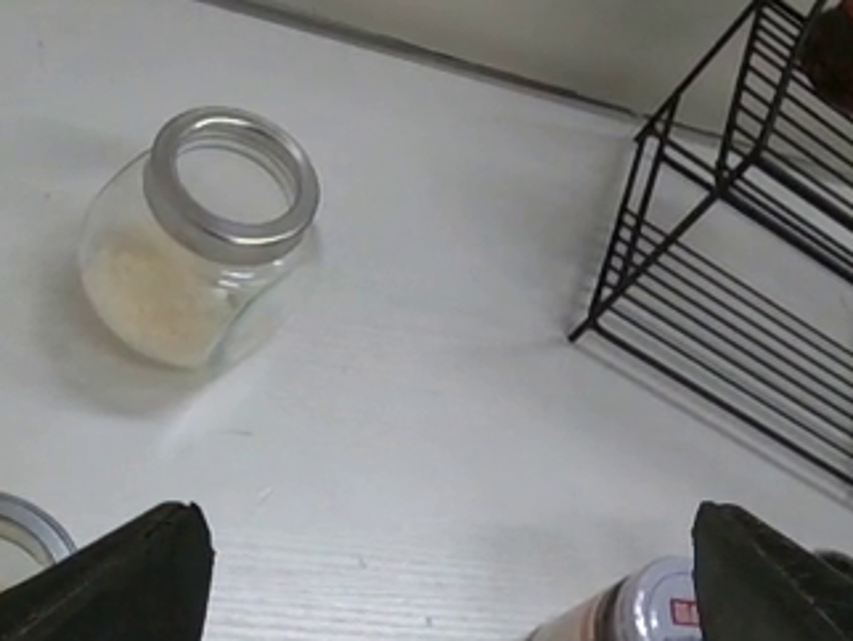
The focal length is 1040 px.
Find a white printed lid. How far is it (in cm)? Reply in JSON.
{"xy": [655, 618], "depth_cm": 42.1}
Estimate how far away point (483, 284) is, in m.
0.59
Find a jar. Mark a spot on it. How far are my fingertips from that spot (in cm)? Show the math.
Where the fingertips would meet: pixel (448, 522), depth ~ 14.9 cm
Jar: pixel (197, 237), depth ~ 40.1 cm
Forward = object depth - fingertip depth = 40.1 - 14.9 = 25.2 cm
Right of the fingertips ~ -10.7 cm
Down from the fingertips ~ -8.3 cm
Total distance = sqrt(forward**2 + right**2 + down**2) = sqrt(25.2**2 + (-10.7)**2 + (-8.3)**2) = 28.6 cm
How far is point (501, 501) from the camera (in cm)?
53.0
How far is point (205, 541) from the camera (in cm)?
14.8
